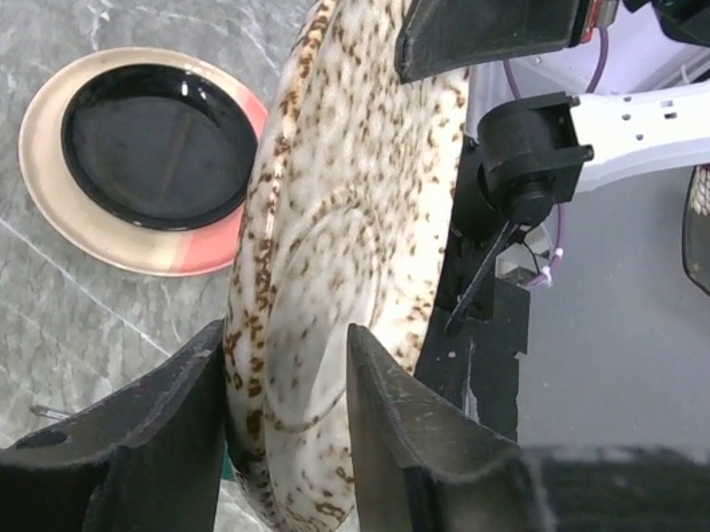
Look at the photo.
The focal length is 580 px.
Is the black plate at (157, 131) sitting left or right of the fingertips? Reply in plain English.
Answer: Left!
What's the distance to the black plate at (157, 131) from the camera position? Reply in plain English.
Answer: Close to 459 millimetres.
